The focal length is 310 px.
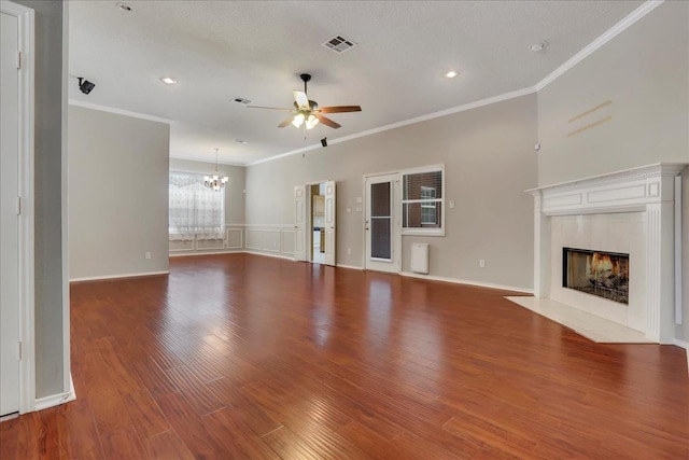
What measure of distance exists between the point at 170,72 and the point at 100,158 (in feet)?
8.37

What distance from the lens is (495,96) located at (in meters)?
4.95

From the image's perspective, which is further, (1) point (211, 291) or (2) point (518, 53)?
(1) point (211, 291)

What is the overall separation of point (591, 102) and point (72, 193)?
25.3 ft

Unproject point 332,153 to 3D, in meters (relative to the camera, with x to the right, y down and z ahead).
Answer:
(-0.31, -1.91, 7.81)

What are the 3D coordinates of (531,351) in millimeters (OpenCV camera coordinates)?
(1525, 993, 2555)

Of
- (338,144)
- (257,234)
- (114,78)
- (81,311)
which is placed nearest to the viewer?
(81,311)

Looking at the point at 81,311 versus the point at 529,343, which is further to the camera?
the point at 81,311

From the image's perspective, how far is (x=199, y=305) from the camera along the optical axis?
3.94m

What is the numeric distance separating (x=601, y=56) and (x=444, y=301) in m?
3.33

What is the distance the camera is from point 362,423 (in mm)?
1601

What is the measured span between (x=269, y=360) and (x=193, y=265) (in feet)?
20.3

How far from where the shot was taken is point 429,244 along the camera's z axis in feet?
19.3

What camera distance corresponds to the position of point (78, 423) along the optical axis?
1.57m

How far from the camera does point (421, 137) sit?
6012mm

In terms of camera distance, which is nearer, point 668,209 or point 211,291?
point 668,209

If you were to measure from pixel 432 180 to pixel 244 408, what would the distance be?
16.7 ft

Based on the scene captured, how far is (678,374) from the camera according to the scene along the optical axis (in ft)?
7.11

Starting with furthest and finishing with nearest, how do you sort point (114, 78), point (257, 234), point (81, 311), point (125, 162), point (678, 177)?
point (257, 234), point (125, 162), point (114, 78), point (81, 311), point (678, 177)

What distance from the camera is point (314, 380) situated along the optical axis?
2049mm

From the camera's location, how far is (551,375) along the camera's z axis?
2137 millimetres

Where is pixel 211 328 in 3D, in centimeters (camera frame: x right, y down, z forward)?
(-131, 96, 308)

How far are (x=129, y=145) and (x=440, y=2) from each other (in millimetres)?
5789
